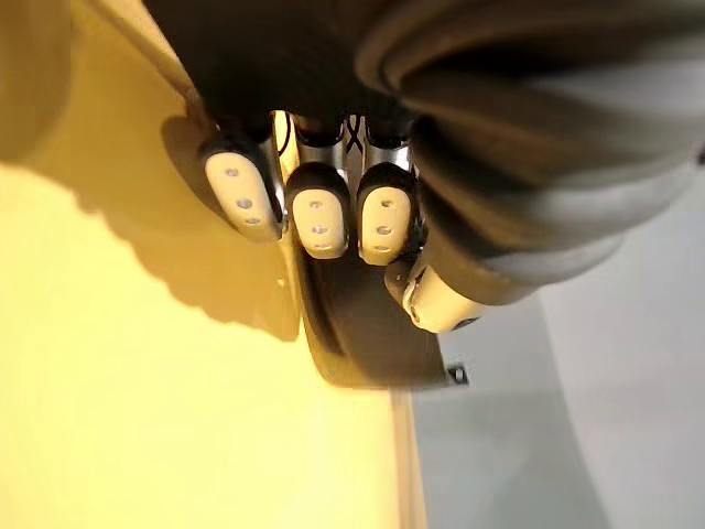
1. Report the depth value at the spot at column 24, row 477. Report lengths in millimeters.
44
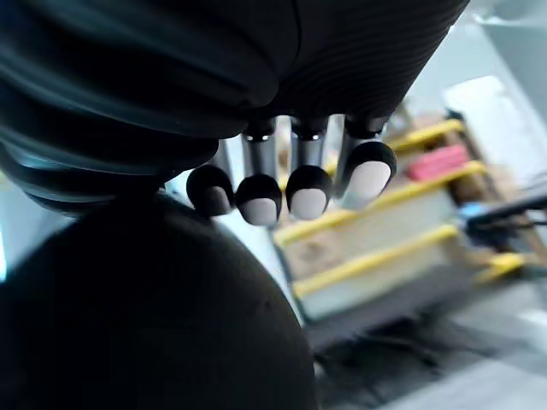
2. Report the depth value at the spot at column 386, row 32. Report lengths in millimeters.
61
